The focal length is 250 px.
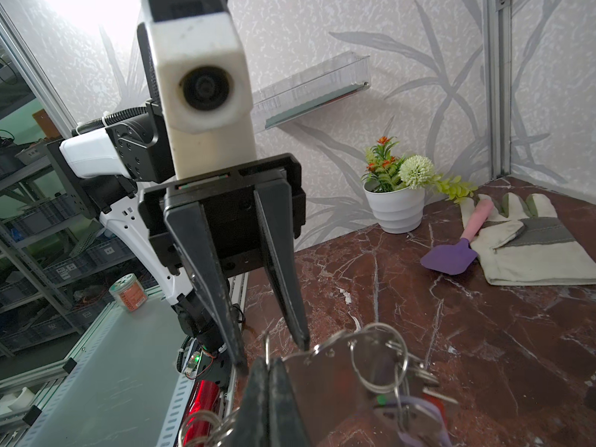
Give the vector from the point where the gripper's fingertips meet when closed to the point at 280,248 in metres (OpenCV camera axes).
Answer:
(0.004, -0.039, 0.033)

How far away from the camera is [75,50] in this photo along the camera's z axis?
21.40 inches

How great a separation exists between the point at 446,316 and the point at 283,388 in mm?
437

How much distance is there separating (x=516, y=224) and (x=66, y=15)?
1036mm

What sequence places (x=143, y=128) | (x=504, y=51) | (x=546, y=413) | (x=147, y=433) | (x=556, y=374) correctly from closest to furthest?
(x=143, y=128), (x=546, y=413), (x=556, y=374), (x=147, y=433), (x=504, y=51)

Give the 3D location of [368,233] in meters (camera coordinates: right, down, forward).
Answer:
(0.178, 0.026, 0.686)

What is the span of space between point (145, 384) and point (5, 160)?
2.364 m

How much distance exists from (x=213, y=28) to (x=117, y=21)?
0.706 meters

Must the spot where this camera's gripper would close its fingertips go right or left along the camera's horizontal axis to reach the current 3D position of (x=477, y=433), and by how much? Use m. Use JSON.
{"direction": "right", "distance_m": 0.208}

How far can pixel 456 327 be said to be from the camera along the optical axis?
41.2cm

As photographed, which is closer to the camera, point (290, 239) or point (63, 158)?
point (290, 239)

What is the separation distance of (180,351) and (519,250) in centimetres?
67.7

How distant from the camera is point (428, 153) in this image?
0.738 metres

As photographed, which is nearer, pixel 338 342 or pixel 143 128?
pixel 338 342

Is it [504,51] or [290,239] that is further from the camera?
[504,51]

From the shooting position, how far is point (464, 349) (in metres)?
0.382

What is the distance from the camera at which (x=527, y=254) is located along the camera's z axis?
1.571ft

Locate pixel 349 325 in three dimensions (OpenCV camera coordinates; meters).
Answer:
(0.088, 0.173, 0.470)

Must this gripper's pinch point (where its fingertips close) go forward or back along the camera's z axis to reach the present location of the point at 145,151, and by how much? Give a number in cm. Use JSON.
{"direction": "forward", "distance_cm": 11.2}

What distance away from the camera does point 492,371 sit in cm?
35.2

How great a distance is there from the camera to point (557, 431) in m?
0.292

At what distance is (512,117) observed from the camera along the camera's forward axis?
0.684 metres

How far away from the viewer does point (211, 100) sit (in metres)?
0.100

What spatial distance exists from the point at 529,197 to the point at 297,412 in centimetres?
70.5

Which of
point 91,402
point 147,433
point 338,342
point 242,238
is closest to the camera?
point 338,342

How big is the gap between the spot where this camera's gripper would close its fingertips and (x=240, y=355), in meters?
0.013

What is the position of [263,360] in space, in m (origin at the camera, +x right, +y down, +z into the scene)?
(-0.012, 0.045, 0.086)
